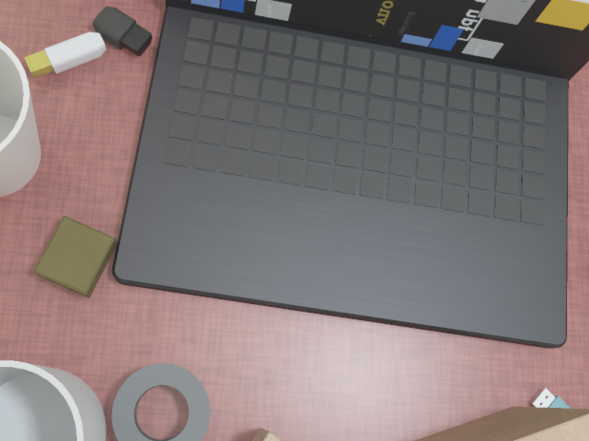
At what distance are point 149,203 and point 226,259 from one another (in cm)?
6.2

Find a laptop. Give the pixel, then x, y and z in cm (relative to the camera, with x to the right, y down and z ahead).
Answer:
(369, 144), at (5.2, -5.2, 45.8)

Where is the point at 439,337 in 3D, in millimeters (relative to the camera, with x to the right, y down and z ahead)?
(96, 78, 443)

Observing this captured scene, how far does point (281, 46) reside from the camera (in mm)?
467

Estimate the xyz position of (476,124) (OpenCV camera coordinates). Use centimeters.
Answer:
(12.9, -6.9, 47.4)

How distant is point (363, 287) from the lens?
1.416 ft

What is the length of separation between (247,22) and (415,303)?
0.229 meters

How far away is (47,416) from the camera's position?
39.1cm

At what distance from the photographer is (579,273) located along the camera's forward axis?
1.542 feet

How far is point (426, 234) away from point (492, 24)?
149 mm

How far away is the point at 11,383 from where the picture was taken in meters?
0.392

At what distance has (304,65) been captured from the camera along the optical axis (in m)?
0.465

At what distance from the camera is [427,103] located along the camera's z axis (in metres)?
0.472

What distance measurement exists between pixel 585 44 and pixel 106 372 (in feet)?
1.266

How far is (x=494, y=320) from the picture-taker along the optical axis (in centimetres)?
43.9

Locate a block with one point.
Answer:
[76,257]

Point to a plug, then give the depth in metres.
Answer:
[66, 54], 0.439 metres
